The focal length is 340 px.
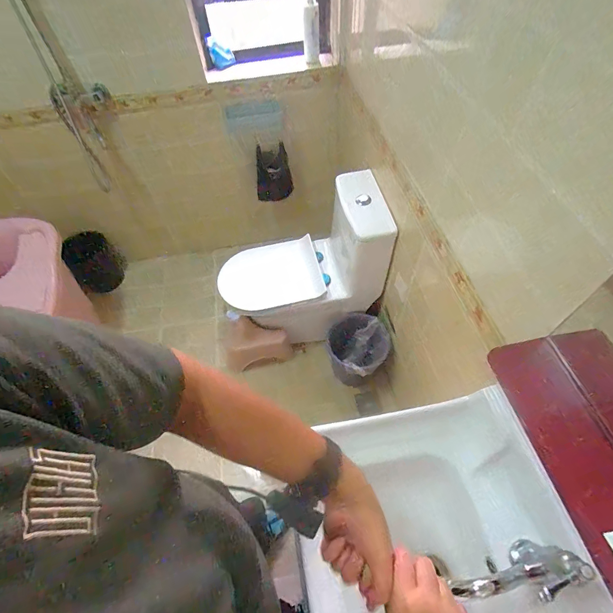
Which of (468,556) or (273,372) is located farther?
(273,372)

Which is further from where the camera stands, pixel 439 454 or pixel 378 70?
pixel 378 70

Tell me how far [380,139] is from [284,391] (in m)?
1.104

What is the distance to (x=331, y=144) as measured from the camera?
1.242 metres

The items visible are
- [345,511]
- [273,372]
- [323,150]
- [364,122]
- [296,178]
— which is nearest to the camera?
[345,511]

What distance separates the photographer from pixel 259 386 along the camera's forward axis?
160.3 cm

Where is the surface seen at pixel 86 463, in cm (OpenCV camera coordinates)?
(-14.5, 10.3, 22.7)

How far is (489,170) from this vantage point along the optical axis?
1.024 meters

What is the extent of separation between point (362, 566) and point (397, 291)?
103.6cm

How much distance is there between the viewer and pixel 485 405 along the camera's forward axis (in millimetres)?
710

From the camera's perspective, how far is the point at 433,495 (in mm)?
731

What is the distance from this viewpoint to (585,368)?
21.39 inches

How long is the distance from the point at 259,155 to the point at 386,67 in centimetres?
50.1

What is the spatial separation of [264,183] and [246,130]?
28.0 cm

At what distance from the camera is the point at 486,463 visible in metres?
0.705

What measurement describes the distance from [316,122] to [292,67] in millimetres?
398

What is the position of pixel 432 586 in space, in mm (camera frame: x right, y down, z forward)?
(148, 328, 404)

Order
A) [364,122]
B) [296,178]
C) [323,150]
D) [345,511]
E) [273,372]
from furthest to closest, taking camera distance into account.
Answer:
1. [273,372]
2. [296,178]
3. [323,150]
4. [364,122]
5. [345,511]

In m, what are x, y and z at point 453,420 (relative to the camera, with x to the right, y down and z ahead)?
(0.313, 0.242, 0.733)

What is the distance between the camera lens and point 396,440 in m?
0.754

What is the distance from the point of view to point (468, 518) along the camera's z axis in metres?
0.698

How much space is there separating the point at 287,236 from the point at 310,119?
633 mm

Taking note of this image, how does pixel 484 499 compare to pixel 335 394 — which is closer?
pixel 484 499
